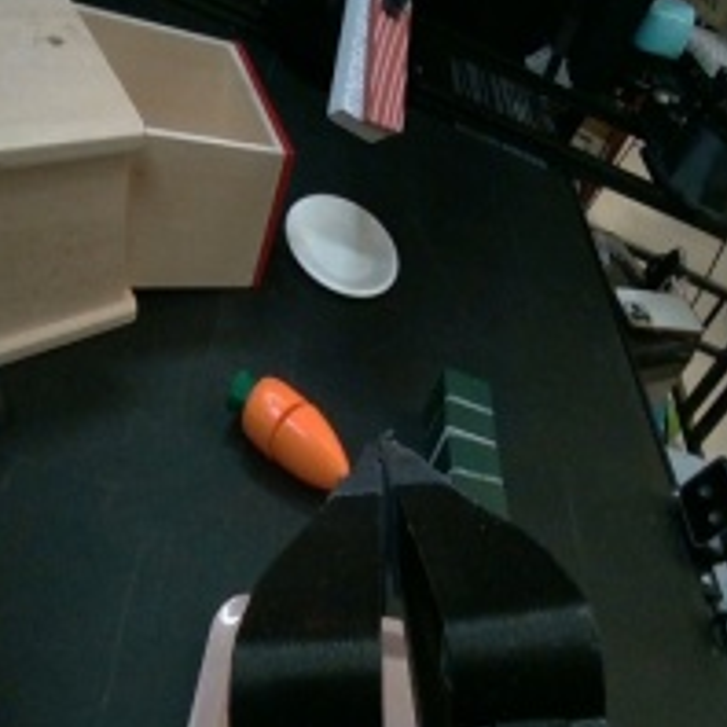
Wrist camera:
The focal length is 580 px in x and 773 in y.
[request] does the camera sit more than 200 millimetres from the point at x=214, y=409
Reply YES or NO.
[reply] YES
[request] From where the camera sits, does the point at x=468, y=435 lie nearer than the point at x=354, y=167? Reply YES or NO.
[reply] YES
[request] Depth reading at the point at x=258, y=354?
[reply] It's roughly 395 millimetres from the lens.
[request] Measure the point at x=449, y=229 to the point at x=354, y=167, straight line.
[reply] Somewhere around 103 millimetres.
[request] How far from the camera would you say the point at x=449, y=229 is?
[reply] 562 millimetres from the camera.
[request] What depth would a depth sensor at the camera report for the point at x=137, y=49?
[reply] That's 396 millimetres.
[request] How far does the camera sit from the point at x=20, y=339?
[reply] Roughly 325 millimetres.
